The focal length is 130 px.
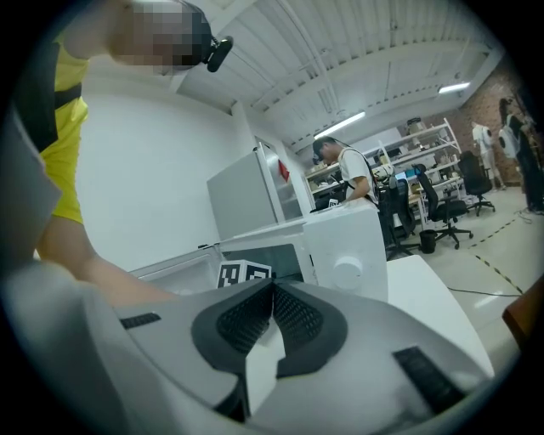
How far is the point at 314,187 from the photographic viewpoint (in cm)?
329.0

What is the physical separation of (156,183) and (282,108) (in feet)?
7.053

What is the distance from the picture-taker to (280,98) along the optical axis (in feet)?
5.709

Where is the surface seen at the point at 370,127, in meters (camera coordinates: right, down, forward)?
(2.554, -2.315, 2.468)

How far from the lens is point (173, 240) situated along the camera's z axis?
0.744m

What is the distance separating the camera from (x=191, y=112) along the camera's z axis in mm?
1072

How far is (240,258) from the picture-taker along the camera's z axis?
468mm

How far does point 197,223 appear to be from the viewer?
920 mm

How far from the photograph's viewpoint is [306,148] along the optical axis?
3.431 metres

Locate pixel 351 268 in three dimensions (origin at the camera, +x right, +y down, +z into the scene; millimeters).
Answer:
(91, 61, 128)

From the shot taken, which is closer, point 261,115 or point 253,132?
point 253,132

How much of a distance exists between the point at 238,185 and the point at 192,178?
0.496 m

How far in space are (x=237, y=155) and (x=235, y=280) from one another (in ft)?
5.378

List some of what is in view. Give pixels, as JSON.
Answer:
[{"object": "person", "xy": [348, 174]}]

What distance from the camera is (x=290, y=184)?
39.92 inches

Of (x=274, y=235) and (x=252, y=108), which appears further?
(x=252, y=108)

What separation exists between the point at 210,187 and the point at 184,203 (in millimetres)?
241

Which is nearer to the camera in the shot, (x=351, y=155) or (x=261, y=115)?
(x=351, y=155)
